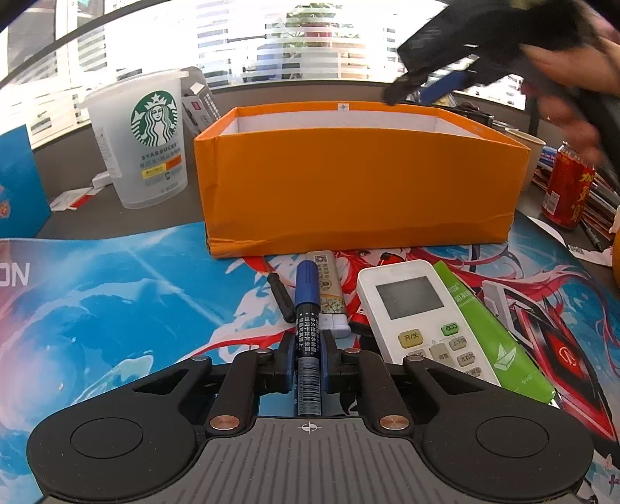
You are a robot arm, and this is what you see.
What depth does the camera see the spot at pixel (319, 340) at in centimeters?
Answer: 13 centimeters
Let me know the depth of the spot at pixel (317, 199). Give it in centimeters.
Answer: 21 centimeters
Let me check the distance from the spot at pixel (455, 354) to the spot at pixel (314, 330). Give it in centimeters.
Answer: 8 centimeters
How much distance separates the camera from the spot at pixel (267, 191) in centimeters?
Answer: 20 centimeters
